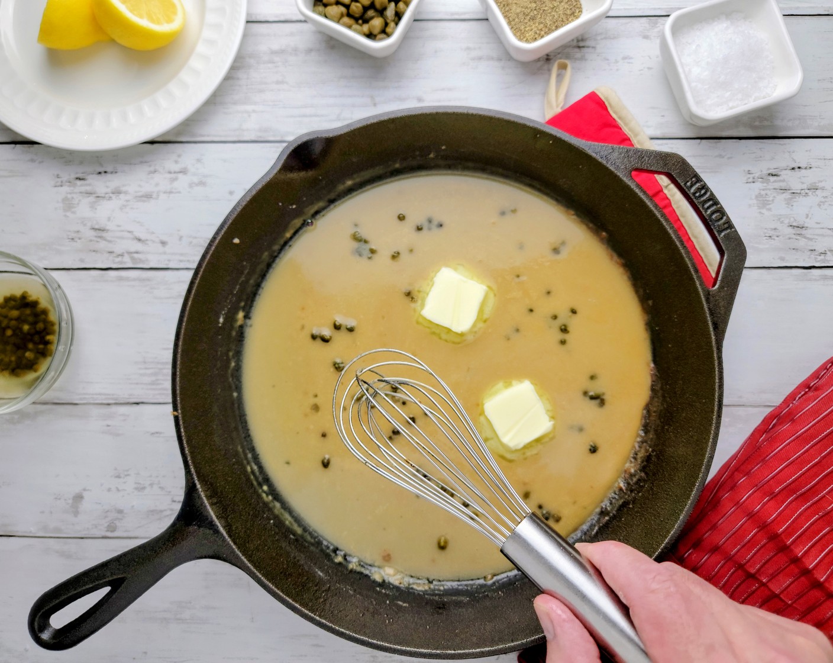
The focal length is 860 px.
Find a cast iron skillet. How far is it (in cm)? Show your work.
Position in the image: (229, 449)
Endpoints: (34, 634), (709, 193)
Size in pixels = sqrt((709 - 34)^2 + (634 - 193)^2) = 806 px
Physical size ≈ 45.5 cm
Depth = focal length * physical size / size in pixels = 860 * 45.5 / 806 = 48.5 cm
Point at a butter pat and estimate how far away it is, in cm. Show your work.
Position in the image: (517, 415)
Endpoints: (498, 392), (537, 438)
Size in pixels = sqrt((537 - 498)^2 + (438 - 392)^2) = 60 px
Physical size ≈ 3.3 cm
Depth = focal length * physical size / size in pixels = 860 * 3.3 / 60 = 47.3 cm
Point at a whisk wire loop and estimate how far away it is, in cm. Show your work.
Position in the image: (430, 440)
Endpoints: (345, 367), (515, 527)
Size in pixels = sqrt((515 - 345)^2 + (527 - 367)^2) = 233 px
Physical size ≈ 13.3 cm
Depth = focal length * physical size / size in pixels = 860 * 13.3 / 233 = 49.1 cm
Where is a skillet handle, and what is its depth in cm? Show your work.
Position in the image: (704, 209)
Endpoints: (637, 148), (737, 287)
Size in pixels = sqrt((737 - 637)^2 + (287 - 148)^2) = 171 px
Physical size ≈ 9.0 cm
Depth = focal length * physical size / size in pixels = 860 * 9.0 / 171 = 45.3 cm
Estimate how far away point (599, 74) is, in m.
0.518
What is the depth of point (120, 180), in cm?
52.1
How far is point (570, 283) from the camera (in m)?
0.500
